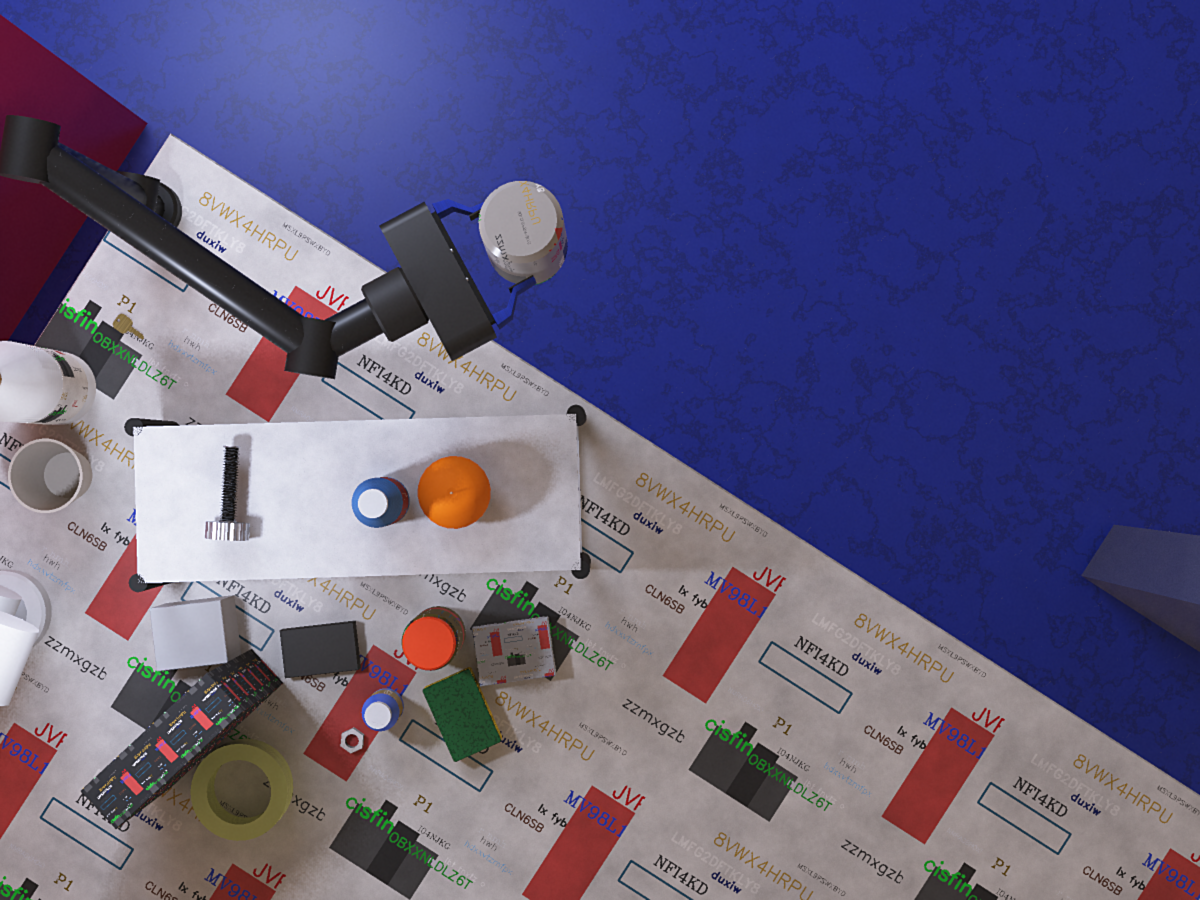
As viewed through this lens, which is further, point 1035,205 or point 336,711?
point 1035,205

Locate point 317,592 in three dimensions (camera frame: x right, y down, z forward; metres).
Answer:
(-0.339, 0.171, 2.522)

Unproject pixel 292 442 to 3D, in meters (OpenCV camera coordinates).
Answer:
(-0.339, -0.008, 2.315)

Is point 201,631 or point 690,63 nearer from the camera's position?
point 201,631

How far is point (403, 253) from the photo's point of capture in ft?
6.994

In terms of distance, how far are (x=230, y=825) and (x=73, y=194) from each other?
2.679 ft

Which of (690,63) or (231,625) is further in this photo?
(690,63)

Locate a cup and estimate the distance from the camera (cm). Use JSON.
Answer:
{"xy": [48, 475], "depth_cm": 251.9}

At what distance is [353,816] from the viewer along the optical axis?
2.521 m

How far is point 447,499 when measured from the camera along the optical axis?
224.2 centimetres

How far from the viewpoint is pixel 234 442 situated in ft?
7.597

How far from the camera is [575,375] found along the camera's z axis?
3381mm

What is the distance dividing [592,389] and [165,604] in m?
1.064

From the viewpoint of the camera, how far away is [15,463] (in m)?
2.429

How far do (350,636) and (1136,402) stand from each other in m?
1.488

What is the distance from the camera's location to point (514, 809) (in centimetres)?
252.1

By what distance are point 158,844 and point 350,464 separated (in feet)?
1.845

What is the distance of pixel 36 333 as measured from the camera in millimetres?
3382
